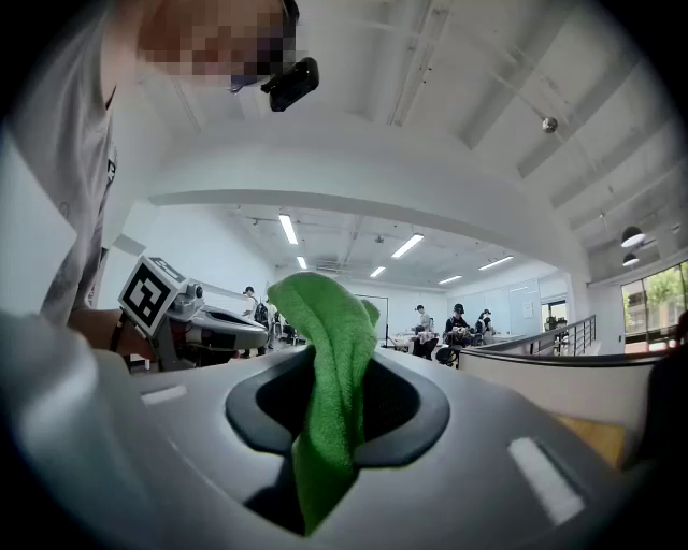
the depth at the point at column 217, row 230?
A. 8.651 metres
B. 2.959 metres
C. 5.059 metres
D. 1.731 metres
B
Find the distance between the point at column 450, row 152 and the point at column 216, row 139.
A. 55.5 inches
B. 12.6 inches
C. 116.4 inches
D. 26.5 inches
C
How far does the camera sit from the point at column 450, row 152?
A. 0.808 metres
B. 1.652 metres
B
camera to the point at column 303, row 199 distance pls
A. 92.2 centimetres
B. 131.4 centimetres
B
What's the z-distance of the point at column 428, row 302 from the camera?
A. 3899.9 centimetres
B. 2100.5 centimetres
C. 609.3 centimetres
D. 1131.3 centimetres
C
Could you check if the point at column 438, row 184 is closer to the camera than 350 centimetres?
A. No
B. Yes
B
